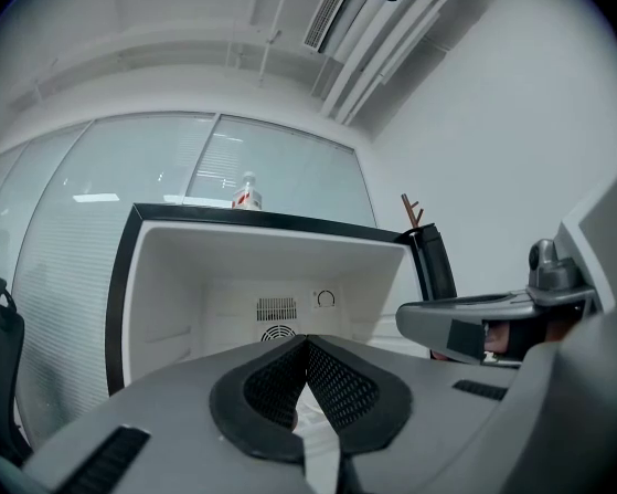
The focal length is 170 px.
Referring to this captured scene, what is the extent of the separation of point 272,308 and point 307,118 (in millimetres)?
1470

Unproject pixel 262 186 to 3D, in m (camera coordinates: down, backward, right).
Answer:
(-0.314, -0.813, -0.237)

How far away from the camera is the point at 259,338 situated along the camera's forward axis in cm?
30.1

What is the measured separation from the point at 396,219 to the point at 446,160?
0.508 meters

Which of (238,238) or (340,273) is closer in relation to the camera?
(238,238)

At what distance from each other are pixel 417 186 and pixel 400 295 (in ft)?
3.530

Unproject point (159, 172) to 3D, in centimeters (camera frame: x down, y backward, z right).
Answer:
(-37.9, -62.6, -74.2)

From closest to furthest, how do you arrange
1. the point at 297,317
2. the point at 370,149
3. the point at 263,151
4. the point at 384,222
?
the point at 297,317 → the point at 263,151 → the point at 384,222 → the point at 370,149

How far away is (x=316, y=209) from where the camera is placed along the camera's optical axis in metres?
0.883

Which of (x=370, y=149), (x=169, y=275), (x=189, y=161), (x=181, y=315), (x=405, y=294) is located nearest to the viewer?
(x=169, y=275)

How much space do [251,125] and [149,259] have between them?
1.201 meters

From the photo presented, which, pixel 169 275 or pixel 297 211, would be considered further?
pixel 297 211

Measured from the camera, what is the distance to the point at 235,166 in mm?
799

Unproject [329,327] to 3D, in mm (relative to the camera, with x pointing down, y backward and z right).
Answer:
(188, -363, 50)

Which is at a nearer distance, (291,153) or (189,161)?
(189,161)

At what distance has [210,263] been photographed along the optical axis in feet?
0.739

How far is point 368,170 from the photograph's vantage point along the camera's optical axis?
1194 millimetres

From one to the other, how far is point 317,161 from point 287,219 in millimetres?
1001

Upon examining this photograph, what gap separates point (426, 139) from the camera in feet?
3.004

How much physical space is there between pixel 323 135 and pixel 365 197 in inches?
23.70

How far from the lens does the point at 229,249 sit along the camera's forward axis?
191mm

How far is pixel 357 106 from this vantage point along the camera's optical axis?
1.193m

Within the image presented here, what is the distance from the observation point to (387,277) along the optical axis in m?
0.281
